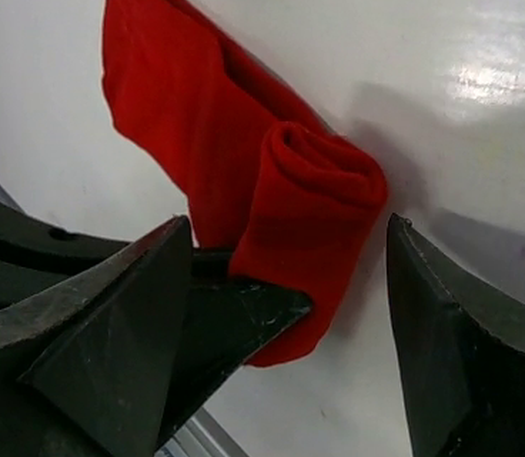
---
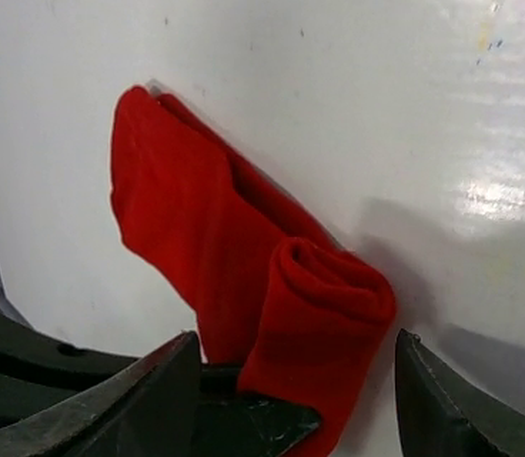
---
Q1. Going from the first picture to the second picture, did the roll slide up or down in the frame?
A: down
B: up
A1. A

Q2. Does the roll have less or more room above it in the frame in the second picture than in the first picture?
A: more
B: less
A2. A

